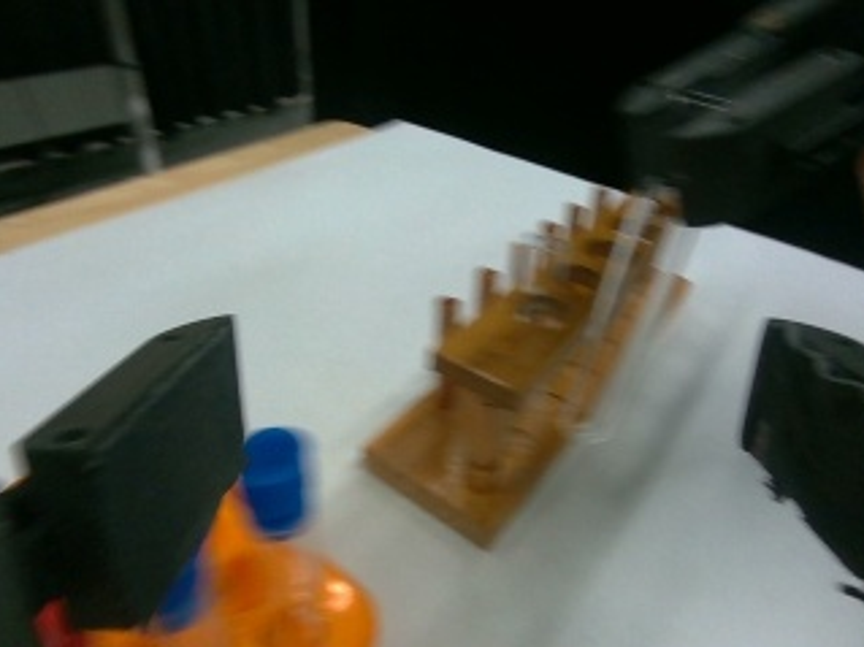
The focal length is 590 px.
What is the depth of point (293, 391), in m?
0.300
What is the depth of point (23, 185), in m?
1.783
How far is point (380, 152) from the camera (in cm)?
57.4
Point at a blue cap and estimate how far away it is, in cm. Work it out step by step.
Location: (272, 445)
Endpoints: (273, 429), (273, 537)
Size in pixels = 537 - 429 = 108 px
Real size ≈ 2.1 cm
Depth = focal length * real size / size in pixels = 590 * 2.1 / 108 = 11.5 cm
